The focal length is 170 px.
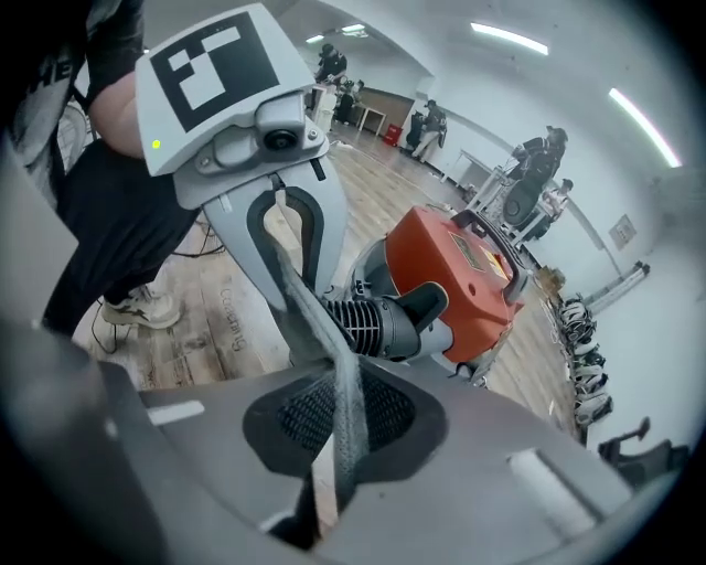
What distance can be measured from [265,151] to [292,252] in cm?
58.2

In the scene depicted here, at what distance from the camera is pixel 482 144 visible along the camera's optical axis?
2.495 metres

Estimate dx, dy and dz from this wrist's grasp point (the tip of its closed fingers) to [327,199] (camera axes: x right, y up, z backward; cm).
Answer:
(-1.3, 11.0, -1.2)

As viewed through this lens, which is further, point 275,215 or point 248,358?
point 275,215

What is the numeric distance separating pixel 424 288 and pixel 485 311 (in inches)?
2.87

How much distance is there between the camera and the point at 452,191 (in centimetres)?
276.0

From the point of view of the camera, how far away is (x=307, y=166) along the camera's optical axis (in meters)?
0.106

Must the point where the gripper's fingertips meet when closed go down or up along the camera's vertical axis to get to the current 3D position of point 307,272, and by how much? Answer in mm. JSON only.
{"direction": "up", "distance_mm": 55}

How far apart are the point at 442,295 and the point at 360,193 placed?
120.9cm

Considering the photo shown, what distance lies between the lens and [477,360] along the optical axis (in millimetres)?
175

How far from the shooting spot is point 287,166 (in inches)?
3.90

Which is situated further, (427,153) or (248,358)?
(427,153)

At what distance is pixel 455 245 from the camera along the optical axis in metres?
0.184

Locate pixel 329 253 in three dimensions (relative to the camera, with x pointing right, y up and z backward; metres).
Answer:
(-0.020, 0.017, -0.133)

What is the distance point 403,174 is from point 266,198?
239.7cm

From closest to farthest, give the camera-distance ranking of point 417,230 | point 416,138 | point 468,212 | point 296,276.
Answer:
point 296,276 < point 417,230 < point 468,212 < point 416,138

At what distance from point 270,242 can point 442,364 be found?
8.49 inches

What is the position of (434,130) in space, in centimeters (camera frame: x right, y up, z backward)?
(178.6, 321.5, -281.9)

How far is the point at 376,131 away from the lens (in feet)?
13.219

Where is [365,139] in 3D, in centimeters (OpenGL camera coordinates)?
(24.5, 283.5, -293.6)

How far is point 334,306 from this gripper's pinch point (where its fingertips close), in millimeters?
47

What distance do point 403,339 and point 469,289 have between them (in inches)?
3.43

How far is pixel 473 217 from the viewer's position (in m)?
0.215

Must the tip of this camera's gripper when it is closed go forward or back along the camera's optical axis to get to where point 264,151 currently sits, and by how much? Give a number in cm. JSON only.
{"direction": "back", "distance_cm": 2.2}

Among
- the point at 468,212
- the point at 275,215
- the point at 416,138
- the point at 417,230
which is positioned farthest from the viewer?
the point at 416,138

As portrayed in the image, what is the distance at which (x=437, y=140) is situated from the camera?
304.4cm

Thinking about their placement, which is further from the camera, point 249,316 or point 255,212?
point 249,316
